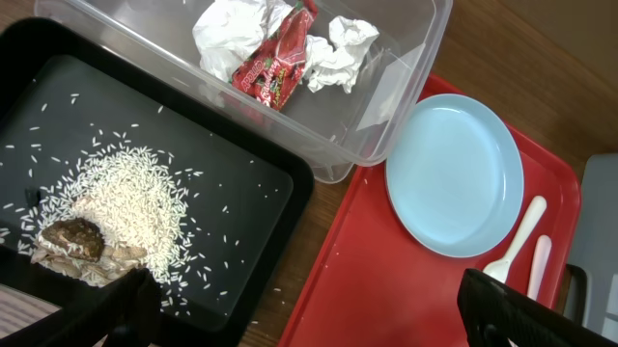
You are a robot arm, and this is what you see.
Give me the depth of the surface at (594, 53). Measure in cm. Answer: 46.7cm
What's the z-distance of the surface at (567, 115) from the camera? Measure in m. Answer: 0.437m
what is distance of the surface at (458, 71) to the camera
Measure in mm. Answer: 392mm
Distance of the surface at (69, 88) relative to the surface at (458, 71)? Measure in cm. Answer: 41.9cm
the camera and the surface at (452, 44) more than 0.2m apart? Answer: Yes
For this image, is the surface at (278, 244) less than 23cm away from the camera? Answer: No
